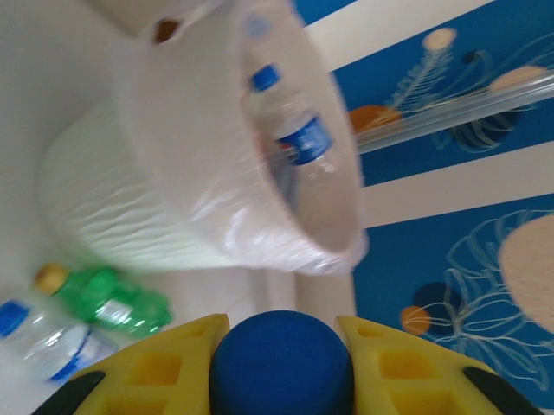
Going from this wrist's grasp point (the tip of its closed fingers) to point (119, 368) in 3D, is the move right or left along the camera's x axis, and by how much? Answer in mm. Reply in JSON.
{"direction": "left", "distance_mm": 32}

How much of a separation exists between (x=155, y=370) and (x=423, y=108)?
872 mm

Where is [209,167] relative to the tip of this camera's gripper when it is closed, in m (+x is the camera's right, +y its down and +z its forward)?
(-0.048, -0.062, 0.140)

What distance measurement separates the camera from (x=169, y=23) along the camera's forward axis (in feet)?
0.947

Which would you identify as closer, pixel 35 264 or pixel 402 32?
pixel 35 264

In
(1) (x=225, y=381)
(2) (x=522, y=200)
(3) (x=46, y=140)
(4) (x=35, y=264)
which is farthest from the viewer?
(2) (x=522, y=200)

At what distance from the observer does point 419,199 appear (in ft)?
2.661

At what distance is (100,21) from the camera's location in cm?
51.0

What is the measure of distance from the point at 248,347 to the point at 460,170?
2.747ft

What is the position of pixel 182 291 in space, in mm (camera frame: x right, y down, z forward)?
(-148, 132, 530)

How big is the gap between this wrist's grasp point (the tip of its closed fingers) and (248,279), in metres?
0.604

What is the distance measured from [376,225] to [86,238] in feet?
2.177

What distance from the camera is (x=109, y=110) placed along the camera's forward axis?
310mm

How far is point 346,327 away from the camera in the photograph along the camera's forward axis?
0.268ft

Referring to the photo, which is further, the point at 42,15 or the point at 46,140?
the point at 42,15

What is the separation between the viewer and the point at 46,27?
0.432 metres

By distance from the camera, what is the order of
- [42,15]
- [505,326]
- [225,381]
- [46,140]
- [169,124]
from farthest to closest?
[505,326]
[42,15]
[46,140]
[169,124]
[225,381]

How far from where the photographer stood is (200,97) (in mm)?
231

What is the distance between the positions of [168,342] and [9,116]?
423 mm

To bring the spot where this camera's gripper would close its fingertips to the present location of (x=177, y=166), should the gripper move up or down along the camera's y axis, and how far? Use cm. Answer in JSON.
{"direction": "up", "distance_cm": 6.4}

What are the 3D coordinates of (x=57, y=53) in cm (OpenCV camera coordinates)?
(-28.6, -20.0, 43.7)

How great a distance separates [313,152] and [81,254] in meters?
0.287

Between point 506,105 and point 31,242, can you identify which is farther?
point 506,105

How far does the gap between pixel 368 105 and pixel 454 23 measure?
0.240 metres

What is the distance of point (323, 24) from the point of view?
58.6 cm

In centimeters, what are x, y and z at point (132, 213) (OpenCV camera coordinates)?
(-13.0, 0.6, 30.3)

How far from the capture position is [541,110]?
72.4 cm
